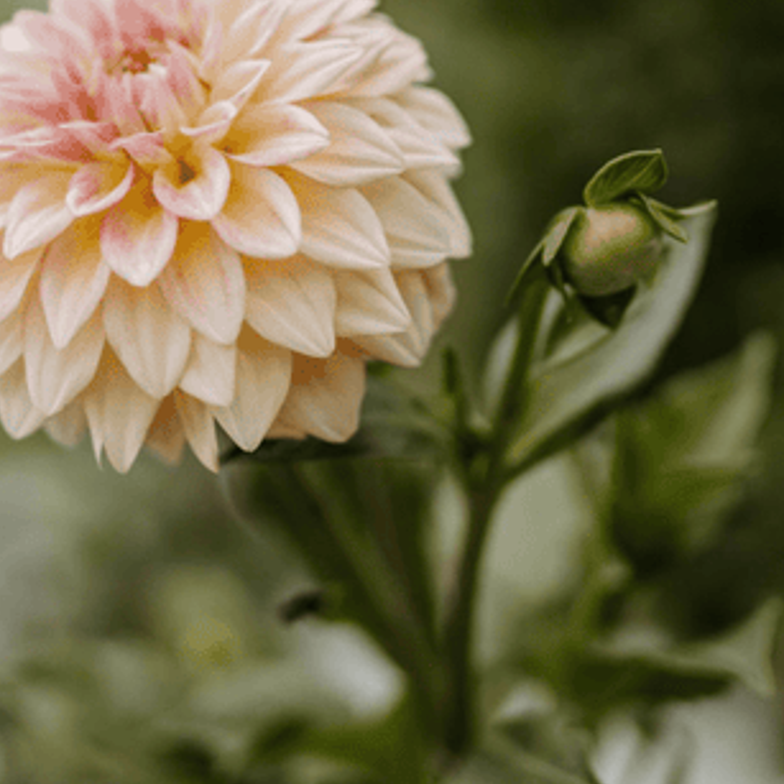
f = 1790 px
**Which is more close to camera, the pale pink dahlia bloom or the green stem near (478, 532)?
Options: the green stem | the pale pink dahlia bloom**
the pale pink dahlia bloom

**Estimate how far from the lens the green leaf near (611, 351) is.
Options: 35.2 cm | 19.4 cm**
35.2 cm

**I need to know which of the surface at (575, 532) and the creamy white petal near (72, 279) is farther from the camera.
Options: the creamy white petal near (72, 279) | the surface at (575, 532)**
the surface at (575, 532)

